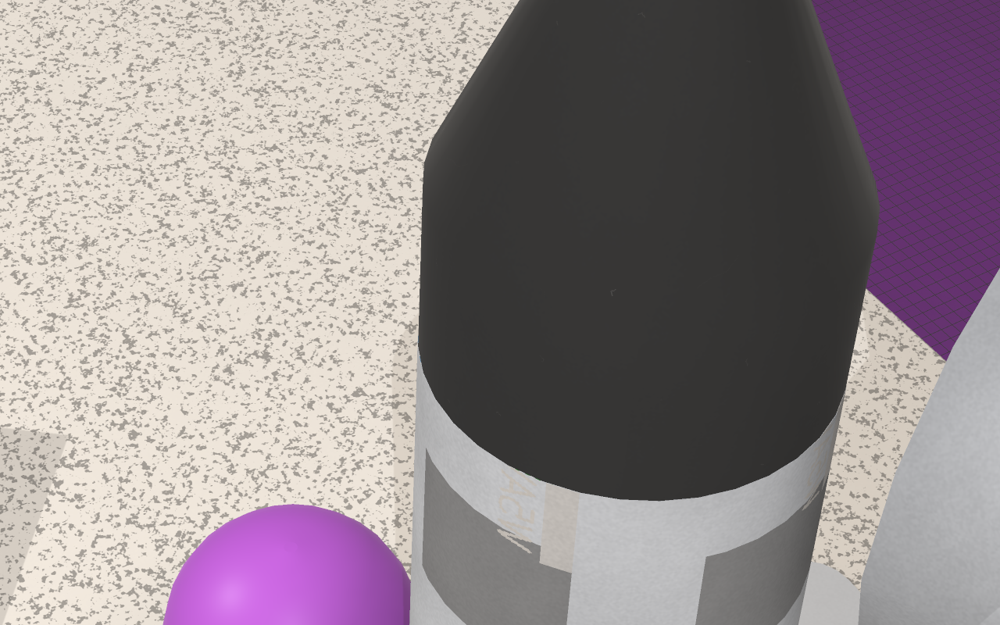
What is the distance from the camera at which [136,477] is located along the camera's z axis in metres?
0.59

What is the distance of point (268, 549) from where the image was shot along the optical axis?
0.50 meters

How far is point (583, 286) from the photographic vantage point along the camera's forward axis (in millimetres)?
361

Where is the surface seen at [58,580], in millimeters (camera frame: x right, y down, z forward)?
(-106, 65, 564)

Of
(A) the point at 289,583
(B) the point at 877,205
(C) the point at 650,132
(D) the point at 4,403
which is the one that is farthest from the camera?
(D) the point at 4,403

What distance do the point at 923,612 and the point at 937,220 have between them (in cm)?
164.1

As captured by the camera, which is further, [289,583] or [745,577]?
[289,583]

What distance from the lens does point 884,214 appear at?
6.594ft

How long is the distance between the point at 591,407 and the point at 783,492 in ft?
0.15

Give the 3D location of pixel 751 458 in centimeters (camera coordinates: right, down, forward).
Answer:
(4.1, 2.4, 38.6)

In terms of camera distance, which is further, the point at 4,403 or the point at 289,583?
the point at 4,403

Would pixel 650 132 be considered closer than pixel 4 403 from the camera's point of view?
Yes

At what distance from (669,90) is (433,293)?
62 millimetres

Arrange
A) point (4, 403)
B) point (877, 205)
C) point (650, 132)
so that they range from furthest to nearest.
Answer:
point (4, 403), point (877, 205), point (650, 132)

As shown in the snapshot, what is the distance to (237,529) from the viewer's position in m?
0.51

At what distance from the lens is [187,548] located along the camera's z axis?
1.880ft

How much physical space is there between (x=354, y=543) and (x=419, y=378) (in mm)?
103

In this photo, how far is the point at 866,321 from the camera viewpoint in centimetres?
64.5

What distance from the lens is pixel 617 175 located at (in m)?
0.35

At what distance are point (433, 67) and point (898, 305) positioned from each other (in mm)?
1254

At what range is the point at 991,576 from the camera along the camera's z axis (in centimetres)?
38.9

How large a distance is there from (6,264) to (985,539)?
0.34 metres

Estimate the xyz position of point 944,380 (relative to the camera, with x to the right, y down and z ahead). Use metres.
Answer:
(0.074, 0.011, 0.389)
